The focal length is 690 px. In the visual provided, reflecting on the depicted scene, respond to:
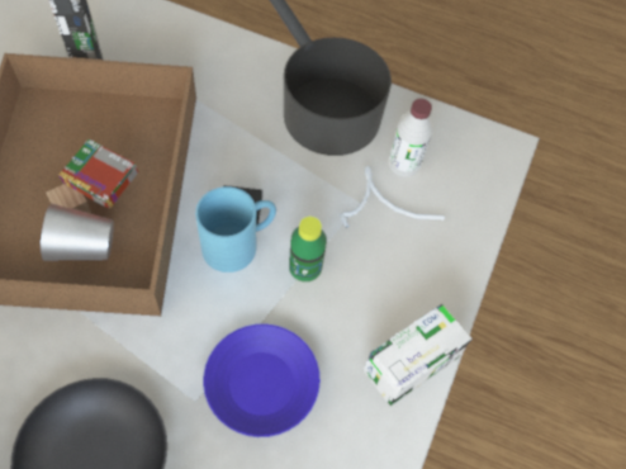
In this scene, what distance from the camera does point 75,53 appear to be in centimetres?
114.2

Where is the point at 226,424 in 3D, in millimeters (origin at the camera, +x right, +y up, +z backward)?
(-112, -243, -882)

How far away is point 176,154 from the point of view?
102.2 centimetres

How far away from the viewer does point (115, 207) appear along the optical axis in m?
1.054

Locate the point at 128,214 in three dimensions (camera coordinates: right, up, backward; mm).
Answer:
(-281, 30, -1049)

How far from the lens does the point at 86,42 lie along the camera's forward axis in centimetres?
112.1

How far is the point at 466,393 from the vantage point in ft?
5.647

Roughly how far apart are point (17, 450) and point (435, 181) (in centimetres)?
71.7

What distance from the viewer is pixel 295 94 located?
1.185 meters

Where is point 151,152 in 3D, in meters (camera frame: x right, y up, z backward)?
(-0.259, 0.131, -1.108)

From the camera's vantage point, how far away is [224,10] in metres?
2.316

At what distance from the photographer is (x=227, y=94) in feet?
3.876

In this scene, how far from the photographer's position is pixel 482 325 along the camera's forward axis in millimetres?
1815

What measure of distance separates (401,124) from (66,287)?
53.0cm
